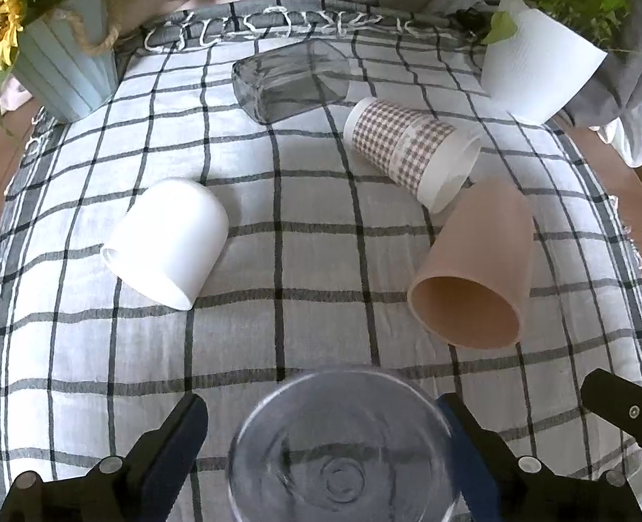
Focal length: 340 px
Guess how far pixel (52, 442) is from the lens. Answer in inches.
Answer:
6.1 in
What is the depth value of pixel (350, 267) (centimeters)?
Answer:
23.2 cm
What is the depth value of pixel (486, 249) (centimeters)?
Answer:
17.0 cm
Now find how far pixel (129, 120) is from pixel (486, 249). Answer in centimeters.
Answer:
35.5 cm
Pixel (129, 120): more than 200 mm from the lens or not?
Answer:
yes
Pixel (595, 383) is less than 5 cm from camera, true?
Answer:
no
